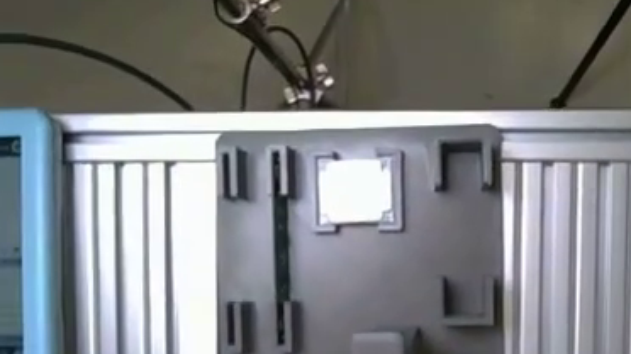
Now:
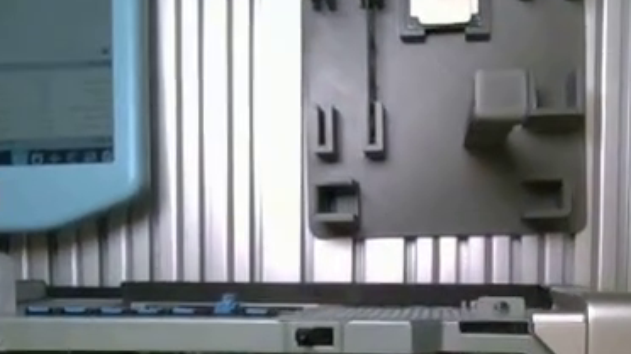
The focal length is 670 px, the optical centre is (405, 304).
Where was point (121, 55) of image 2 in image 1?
[30, 254]
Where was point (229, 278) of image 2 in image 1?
out of view
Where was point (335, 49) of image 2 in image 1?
[246, 245]
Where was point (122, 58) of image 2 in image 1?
[32, 257]
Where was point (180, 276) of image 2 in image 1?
out of view
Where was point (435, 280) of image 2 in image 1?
out of view
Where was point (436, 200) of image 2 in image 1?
out of view
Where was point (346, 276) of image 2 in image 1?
out of view
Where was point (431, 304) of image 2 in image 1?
out of view
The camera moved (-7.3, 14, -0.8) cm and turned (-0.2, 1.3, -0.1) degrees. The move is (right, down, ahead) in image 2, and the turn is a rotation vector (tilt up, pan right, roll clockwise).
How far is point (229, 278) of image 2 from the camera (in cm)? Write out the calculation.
In image 1: out of view, so can't triangulate
Depth ≈ 50.8 cm
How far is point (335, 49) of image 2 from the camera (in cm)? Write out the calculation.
In image 1: (246, 245)
Lens distortion: small
Without the rotation = (246, 245) rotated by (0.2, -1.3, 0.1) degrees = (230, 242)
Disparity in y = 242 - 49 = 193 px
Pixels from centre = 242 - 304 = -62 px
Depth = (focal length × move down - pixels from centre × move ahead) / disparity = (670 × 14 - (-62) × (-0.8)) / 193 = (9380 - 49.6) / 193 = 9330.4 / 193 = 48.3 cm
